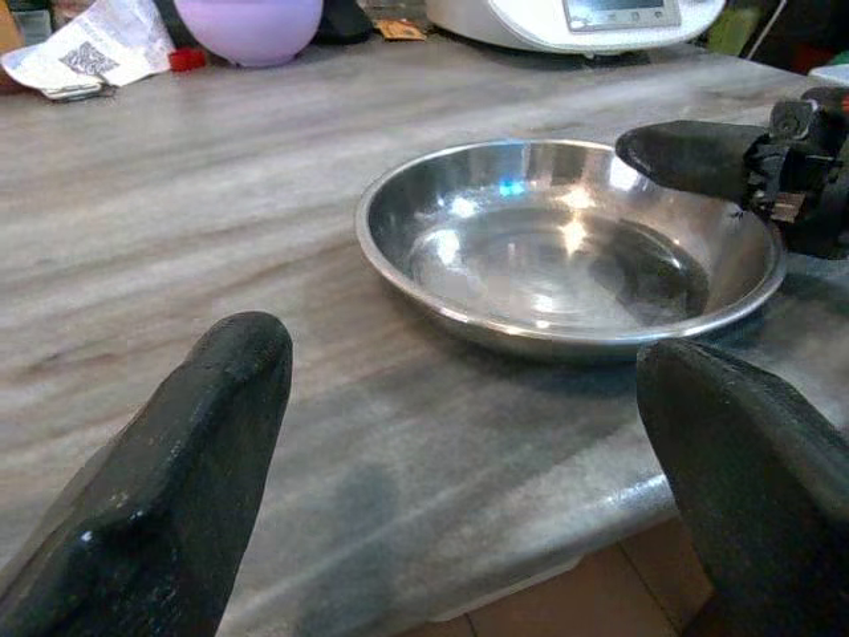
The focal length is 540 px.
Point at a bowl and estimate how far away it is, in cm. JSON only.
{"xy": [571, 244], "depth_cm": 24.5}
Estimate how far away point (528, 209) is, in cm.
26.1
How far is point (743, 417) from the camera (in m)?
0.072
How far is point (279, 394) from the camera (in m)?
0.095
